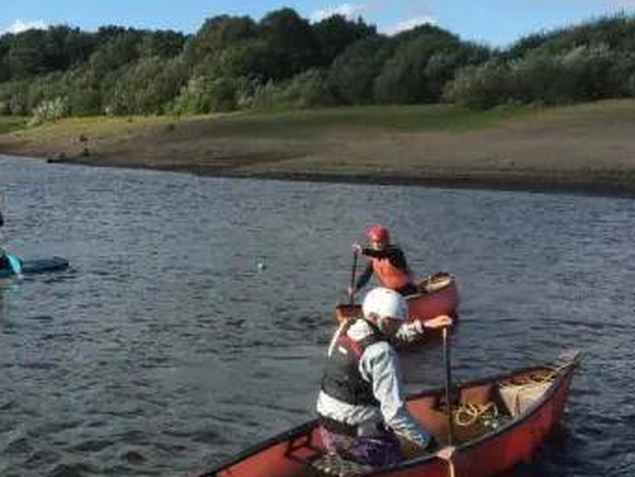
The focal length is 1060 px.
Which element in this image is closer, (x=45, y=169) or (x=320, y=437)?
(x=320, y=437)

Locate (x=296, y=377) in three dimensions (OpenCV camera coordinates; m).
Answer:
(-0.36, 2.20, 17.11)

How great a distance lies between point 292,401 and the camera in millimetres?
15746

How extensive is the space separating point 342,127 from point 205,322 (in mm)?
48289

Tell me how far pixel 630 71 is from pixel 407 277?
44.1 metres

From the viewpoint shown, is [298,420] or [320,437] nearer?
[320,437]

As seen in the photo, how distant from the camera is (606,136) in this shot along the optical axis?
53.0m

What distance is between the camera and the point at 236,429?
14210 millimetres

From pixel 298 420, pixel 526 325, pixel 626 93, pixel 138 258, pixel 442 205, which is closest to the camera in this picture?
pixel 298 420

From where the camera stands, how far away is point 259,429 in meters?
14.3

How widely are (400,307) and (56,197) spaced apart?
40.3 meters

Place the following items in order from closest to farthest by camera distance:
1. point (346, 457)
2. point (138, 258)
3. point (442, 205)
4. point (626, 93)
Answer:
1. point (346, 457)
2. point (138, 258)
3. point (442, 205)
4. point (626, 93)

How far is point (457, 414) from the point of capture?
14273 millimetres

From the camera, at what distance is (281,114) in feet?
255

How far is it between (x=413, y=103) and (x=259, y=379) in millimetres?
58808

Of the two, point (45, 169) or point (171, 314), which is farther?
point (45, 169)

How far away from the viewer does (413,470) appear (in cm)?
1105

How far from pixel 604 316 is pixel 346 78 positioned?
193 feet

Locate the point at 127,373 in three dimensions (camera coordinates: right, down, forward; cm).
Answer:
(-303, 216, 1686)

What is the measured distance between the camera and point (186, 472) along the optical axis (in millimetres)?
12675

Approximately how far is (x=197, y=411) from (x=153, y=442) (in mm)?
1482

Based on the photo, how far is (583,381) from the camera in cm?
1712

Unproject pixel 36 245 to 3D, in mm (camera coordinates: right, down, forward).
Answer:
(-8721, 252, 32338)
